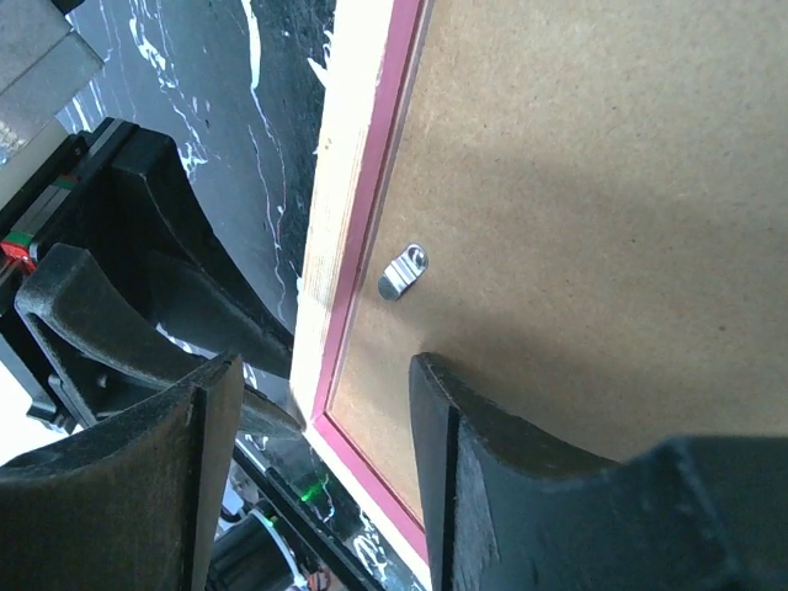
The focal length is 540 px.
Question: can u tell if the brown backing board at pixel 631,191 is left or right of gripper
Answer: right

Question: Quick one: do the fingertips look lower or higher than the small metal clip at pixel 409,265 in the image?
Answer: lower

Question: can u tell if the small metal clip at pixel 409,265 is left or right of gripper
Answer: right

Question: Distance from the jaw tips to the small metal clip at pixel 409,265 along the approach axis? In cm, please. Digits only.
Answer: 1.5

